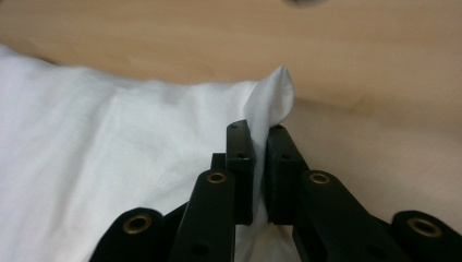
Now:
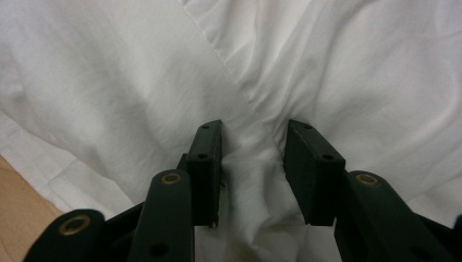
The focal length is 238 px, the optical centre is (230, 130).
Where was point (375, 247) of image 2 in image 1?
on the gripper
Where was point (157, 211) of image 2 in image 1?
on the gripper
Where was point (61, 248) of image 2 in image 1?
on the gripper
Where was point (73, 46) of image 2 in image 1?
out of view
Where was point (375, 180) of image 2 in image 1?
on the gripper
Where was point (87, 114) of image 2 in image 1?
out of view
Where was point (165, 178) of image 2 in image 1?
on the gripper
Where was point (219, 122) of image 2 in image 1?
moved
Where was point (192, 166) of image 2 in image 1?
on the gripper
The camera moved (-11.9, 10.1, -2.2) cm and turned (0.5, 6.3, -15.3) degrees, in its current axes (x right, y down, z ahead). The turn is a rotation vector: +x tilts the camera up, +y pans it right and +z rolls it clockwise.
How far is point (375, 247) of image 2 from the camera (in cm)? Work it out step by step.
In image 1: it moves with the camera, so can't triangulate
Estimated depth ≈ 5.1 cm
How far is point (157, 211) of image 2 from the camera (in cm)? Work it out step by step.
In image 1: it moves with the camera, so can't triangulate
Estimated depth ≈ 5.8 cm
